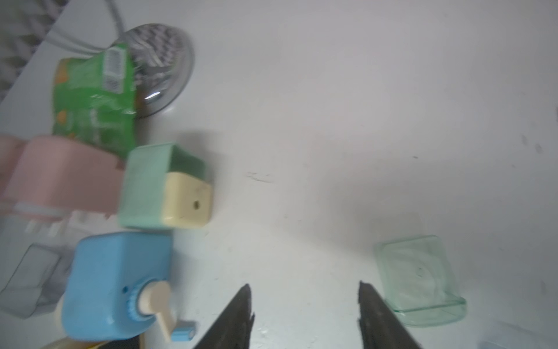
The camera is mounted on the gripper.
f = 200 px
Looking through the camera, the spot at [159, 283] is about 18.4 cm away.
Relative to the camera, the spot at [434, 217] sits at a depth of 19.5 cm.
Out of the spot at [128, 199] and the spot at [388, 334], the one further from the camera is the spot at [128, 199].
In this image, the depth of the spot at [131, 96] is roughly 25.6 cm.
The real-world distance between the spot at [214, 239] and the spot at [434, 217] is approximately 23.1 cm.
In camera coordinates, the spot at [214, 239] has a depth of 21.9 cm.
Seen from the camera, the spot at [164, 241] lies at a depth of 20.9 cm.
